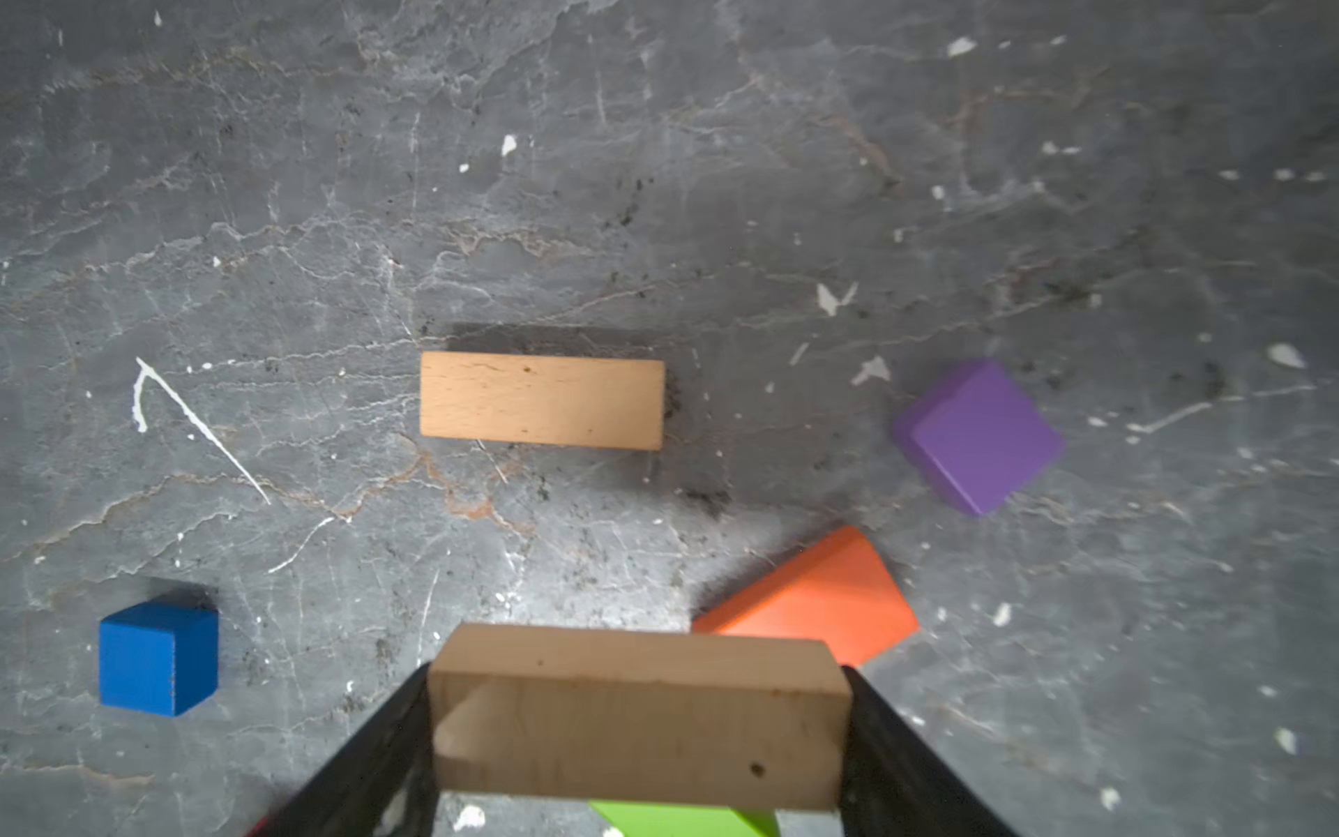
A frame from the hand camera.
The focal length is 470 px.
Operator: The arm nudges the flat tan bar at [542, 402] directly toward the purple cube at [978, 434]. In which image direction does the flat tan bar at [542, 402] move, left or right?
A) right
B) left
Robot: A
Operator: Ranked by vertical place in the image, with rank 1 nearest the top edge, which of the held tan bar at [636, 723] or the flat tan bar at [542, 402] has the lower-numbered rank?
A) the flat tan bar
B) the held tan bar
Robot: A
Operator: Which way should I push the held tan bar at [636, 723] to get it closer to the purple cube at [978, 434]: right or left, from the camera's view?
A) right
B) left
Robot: A
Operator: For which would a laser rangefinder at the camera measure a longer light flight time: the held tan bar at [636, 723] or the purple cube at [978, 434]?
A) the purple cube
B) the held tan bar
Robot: A
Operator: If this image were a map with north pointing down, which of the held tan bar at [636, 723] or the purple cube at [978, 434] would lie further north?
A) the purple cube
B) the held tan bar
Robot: B
